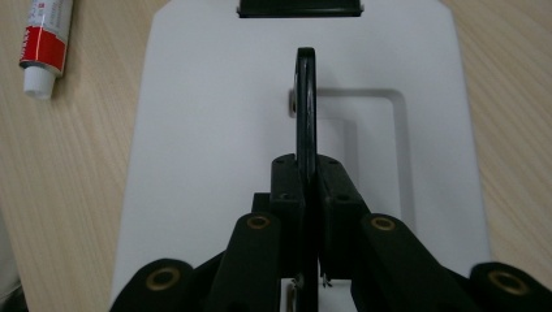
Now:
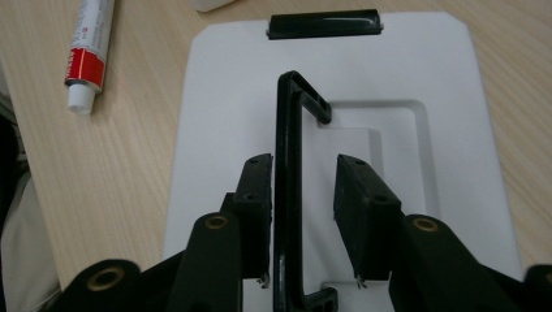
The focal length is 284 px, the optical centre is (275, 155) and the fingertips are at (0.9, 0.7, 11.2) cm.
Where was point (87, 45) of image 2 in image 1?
[44, 24]
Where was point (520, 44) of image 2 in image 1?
[502, 37]
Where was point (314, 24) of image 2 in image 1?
[289, 1]
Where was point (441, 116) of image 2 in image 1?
[420, 108]
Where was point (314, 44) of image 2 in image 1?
[289, 25]
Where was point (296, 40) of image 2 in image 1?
[269, 20]
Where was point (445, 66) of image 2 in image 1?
[426, 55]
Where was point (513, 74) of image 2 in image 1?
[493, 68]
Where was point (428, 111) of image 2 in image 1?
[407, 102]
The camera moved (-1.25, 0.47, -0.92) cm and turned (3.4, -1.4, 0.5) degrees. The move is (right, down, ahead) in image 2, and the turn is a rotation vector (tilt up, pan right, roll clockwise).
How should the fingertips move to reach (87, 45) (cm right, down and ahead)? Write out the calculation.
In image 1: (44, 24)
Lens distortion: small
Corrected for the turn = (44, 24) rotated by (-3.4, 1.4, -0.5) degrees = (60, 48)
Disparity in x = 60 - 87 = -27 px
Pixels from centre = 60 - 275 = -215 px
Depth = (focal length * move right - pixels from centre * move ahead) / disparity = (284 * (-1.25) - (-215) * (-0.92)) / (-27) = (-355 - 197.8) / (-27) = -552.8 / (-27) = 20.5 cm
Right of the camera ≈ -13.8 cm
Down from the camera ≈ -8.1 cm
Offset = (right, down, depth) - fingertips = (-13.8, -8.1, 20.5) - (0.9, 0.7, 11.2) = (-14.7, -8.8, 9.3) cm
Between the fingers? no
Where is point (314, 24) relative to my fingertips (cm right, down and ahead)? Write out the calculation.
In image 1: (289, 1)
Lens distortion: small
Corrected for the turn = (289, 1) rotated by (-3.4, 1.4, -0.5) degrees = (294, 22)
Disparity in x = 294 - 314 = -20 px
Pixels from centre = 294 - 275 = 19 px
Depth = (focal length * move right - pixels from centre * move ahead) / disparity = (284 * (-1.25) - 19 * (-0.92)) / (-20) = (-355 - (-17.48)) / (-20) = -337.52 / (-20) = 16.9 cm
Right of the camera = (x - centre x) * depth / focal length = (314 - 275) * 16.9 / 284 = 2.3 cm
Down from the camera = (y - centre y) * depth / focal length = (24 - 155) * 16.9 / 284 = -7.8 cm
Offset = (right, down, depth) - fingertips = (2.3, -7.8, 16.9) - (0.9, 0.7, 11.2) = (1.4, -8.5, 5.7) cm
Between the fingers? no
